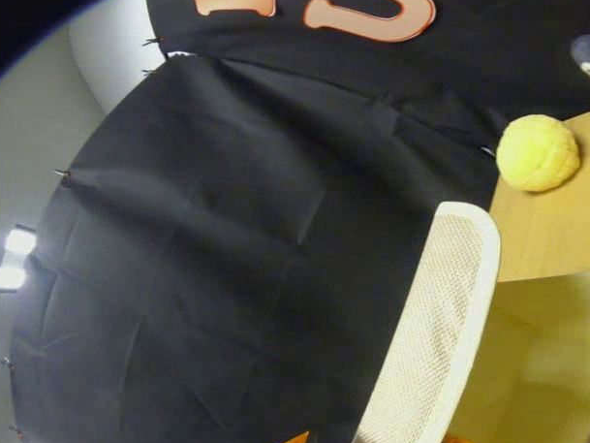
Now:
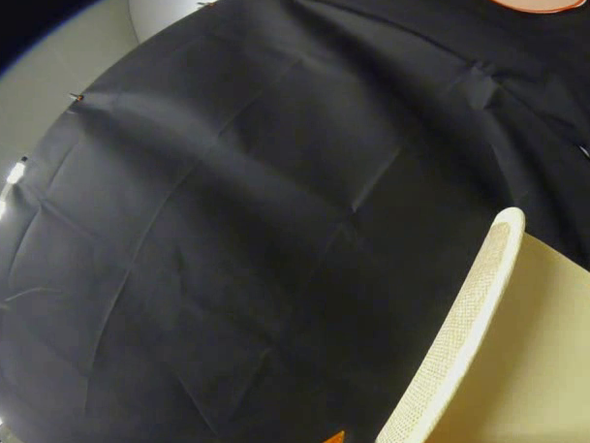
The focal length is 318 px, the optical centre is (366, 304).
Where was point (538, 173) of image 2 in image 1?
[449, 180]
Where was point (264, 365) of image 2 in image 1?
[256, 370]
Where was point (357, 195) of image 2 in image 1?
[300, 231]
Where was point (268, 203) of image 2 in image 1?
[236, 248]
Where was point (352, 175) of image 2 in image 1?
[293, 217]
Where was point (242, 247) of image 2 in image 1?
[223, 283]
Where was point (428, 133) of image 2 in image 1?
[349, 169]
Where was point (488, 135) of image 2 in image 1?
[401, 158]
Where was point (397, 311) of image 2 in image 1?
[350, 314]
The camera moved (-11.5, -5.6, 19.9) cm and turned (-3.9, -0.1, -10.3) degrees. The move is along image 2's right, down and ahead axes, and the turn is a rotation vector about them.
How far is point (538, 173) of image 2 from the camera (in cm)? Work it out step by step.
Same point in image 1: (449, 180)
Lens distortion: too large to triangulate
Estimated depth ~ 74.5 cm
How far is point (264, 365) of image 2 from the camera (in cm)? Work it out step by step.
Same point in image 1: (256, 370)
Lens distortion: too large to triangulate
Estimated depth ~ 63.9 cm
